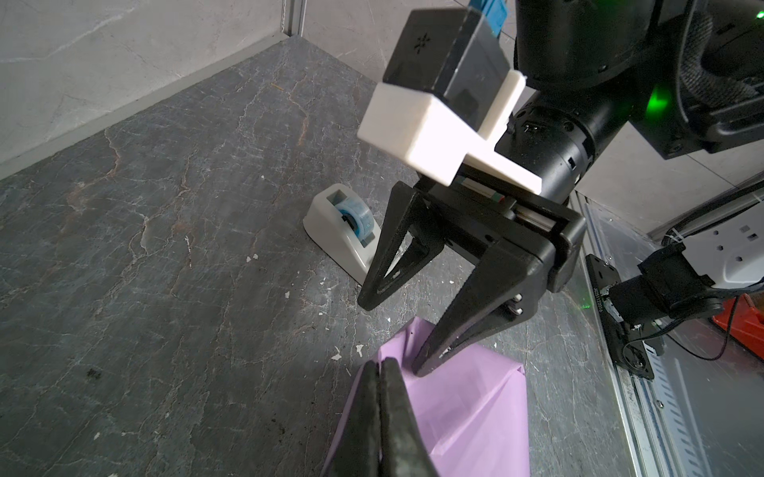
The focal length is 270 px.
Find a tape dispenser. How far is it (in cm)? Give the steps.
Position in the image: (338, 223)
Edges: (326, 253), (369, 208)
Apparent size = sqrt((369 - 326)**2 + (253 - 208)**2) = 62 px
Physical size ~ 7.1 cm
Depth = focal length * physical size / apparent size = 270 * 7.1 / 62 = 30.9 cm
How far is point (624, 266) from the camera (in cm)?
55.9
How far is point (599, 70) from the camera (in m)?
0.13
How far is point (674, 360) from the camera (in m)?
0.45
